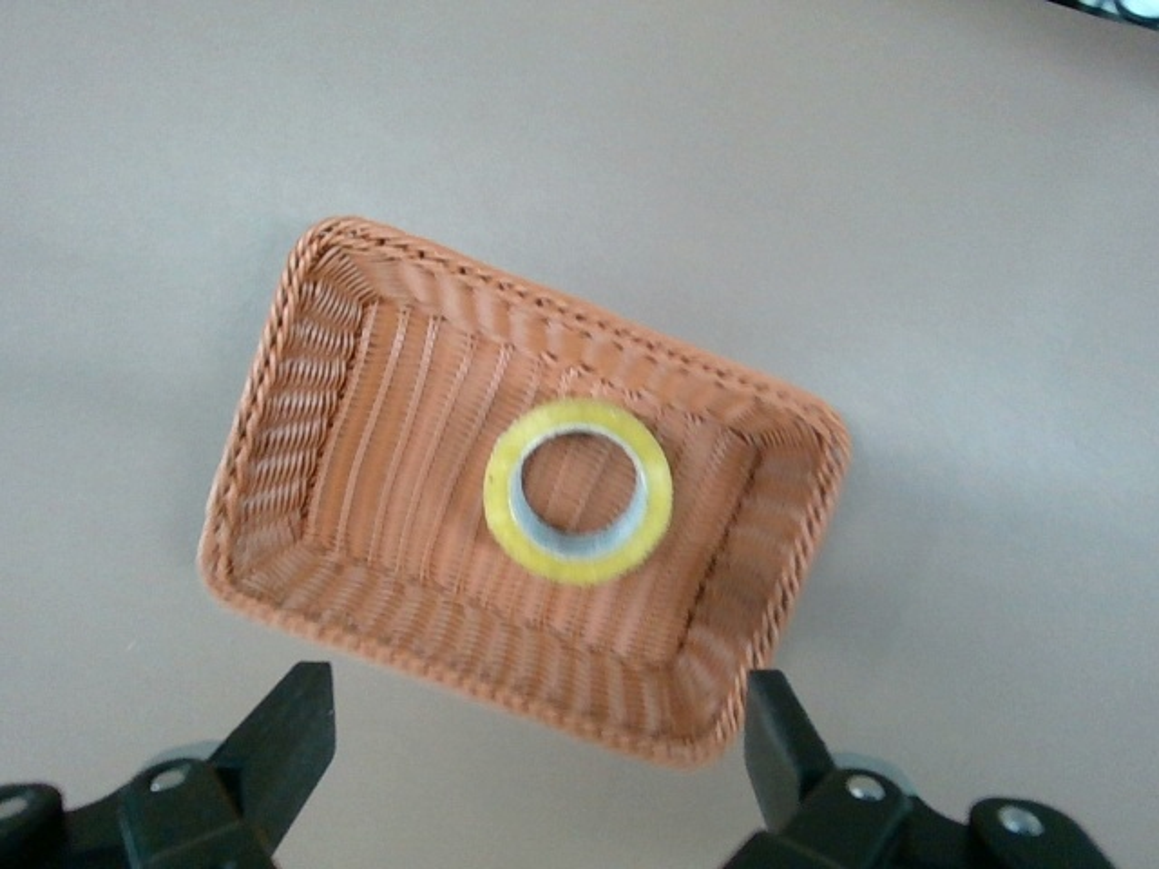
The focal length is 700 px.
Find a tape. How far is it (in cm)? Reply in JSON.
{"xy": [562, 556], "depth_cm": 42.2}
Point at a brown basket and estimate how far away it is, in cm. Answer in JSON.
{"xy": [404, 352], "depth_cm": 45.6}
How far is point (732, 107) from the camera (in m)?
0.446
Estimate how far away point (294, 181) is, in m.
0.444
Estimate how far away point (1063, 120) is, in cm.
45.2
